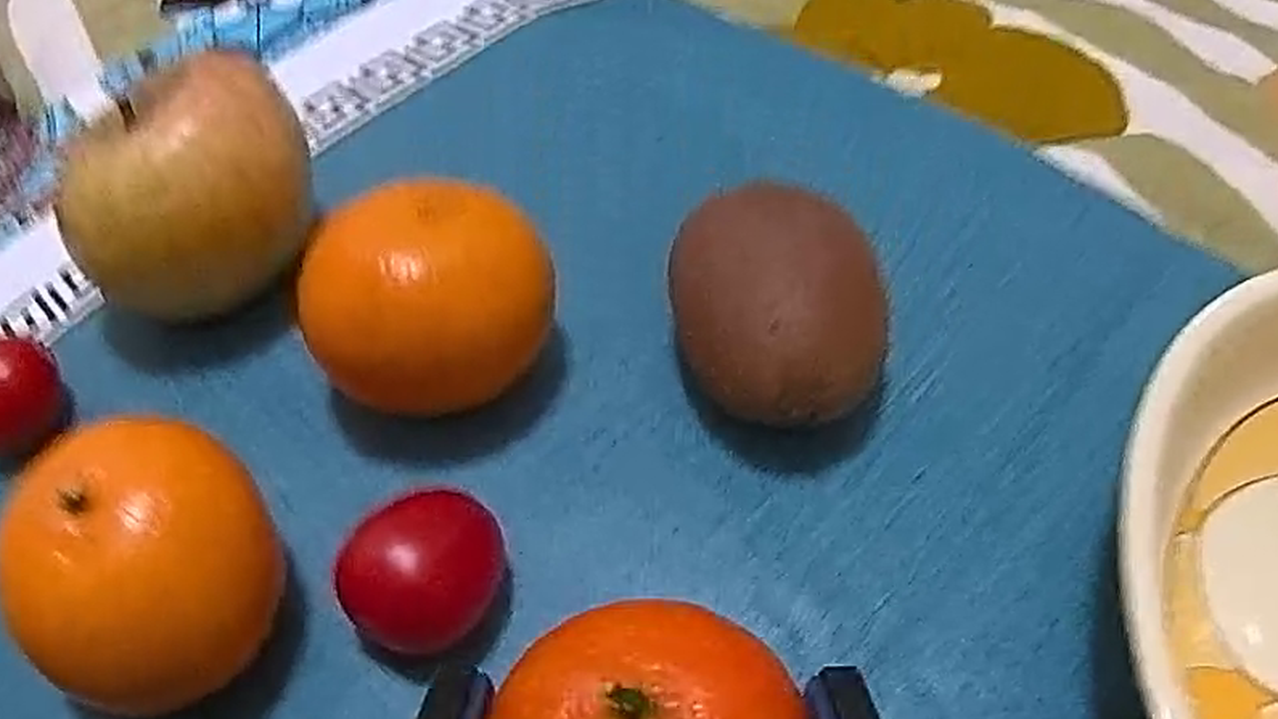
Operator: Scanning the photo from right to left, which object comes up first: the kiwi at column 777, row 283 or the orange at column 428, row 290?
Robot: the kiwi
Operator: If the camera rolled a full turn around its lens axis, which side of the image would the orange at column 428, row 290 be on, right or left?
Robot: left
